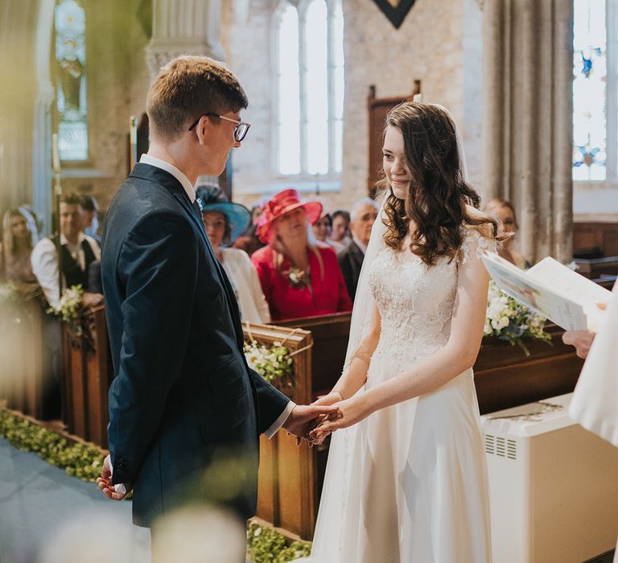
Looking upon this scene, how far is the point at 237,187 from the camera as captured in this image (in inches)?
605

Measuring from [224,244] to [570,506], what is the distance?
8.71 feet

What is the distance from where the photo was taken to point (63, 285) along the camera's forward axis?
6.21m

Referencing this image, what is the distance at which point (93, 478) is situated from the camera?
4883 mm

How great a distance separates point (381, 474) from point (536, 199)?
194 inches

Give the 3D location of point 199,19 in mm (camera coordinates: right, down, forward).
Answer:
(-1024, -2441, 7484)

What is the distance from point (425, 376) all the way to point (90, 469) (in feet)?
10.7

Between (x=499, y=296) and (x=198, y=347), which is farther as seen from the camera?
(x=499, y=296)

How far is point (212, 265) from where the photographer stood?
192 centimetres

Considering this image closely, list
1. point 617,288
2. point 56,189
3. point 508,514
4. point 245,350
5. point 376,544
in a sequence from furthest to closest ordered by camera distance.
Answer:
point 56,189
point 245,350
point 508,514
point 376,544
point 617,288

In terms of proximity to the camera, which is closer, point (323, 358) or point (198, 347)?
point (198, 347)

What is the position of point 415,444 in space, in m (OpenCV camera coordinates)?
(0.31, 0.48, 2.36)

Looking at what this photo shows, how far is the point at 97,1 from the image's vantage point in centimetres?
859

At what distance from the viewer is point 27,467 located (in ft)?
16.9

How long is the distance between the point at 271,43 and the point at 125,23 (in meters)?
7.63

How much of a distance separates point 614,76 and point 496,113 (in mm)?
6389

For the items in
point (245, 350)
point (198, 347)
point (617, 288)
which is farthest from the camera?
point (245, 350)

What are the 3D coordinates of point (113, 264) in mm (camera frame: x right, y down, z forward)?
(-450, -40, 1844)

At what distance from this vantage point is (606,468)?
11.8 feet

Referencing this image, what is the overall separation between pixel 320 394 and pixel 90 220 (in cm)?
339

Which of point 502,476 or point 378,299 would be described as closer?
point 378,299

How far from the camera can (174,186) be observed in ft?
6.27

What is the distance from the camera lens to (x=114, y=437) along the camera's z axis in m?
1.83
